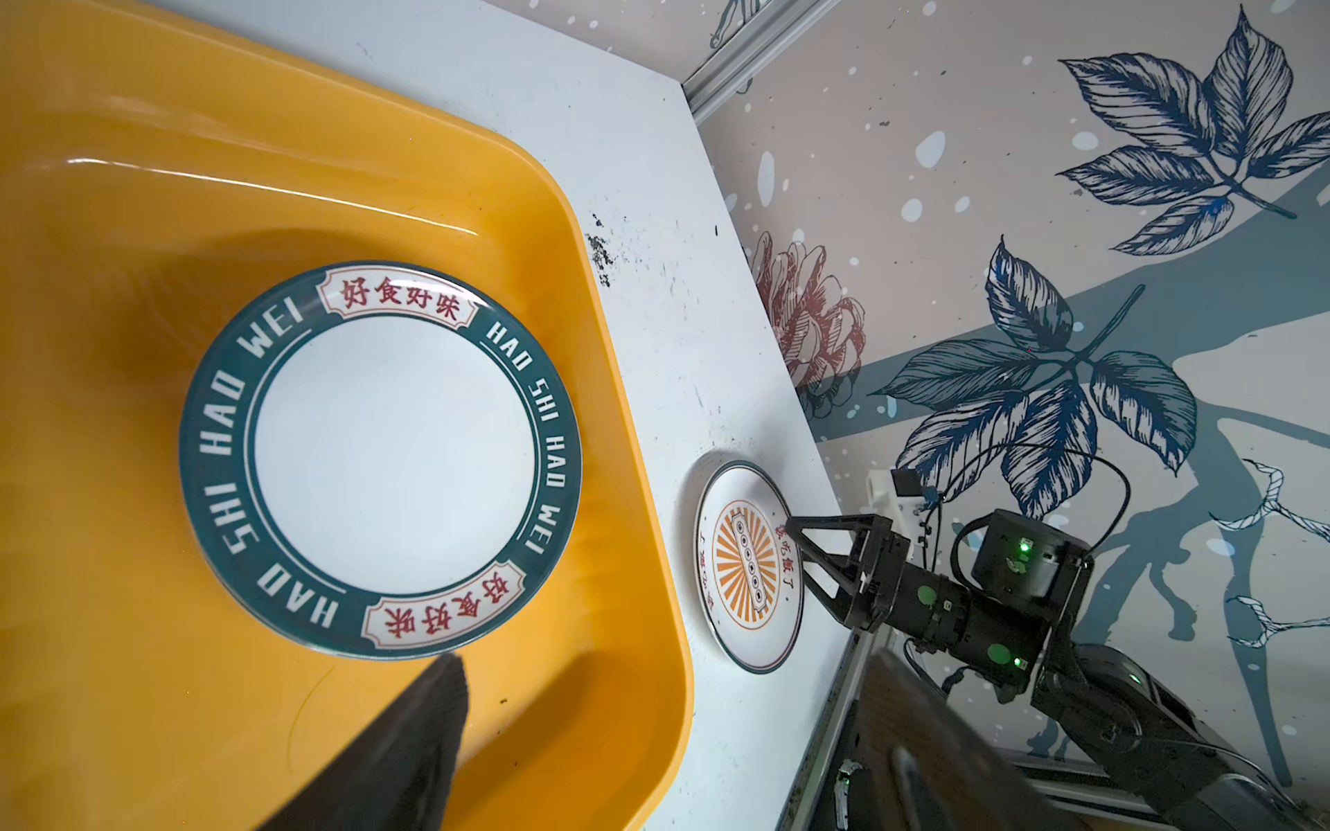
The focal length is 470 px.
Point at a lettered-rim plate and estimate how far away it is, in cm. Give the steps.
Location: (343, 618)
Edges: (380, 261), (380, 658)
Apparent size = 658 - 261 = 397 px
Actual size: about 17.3 cm
Depth = focal length * actual size / apparent size = 470 * 17.3 / 397 = 20.5 cm
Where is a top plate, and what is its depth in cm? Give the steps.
Location: (381, 469)
Edges: (380, 262), (380, 658)
Apparent size = 658 - 262 = 396 px
Actual size: about 17.3 cm
Depth = focal length * actual size / apparent size = 470 * 17.3 / 396 = 20.5 cm
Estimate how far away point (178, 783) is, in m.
0.171
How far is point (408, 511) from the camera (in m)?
0.231
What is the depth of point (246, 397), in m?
0.187
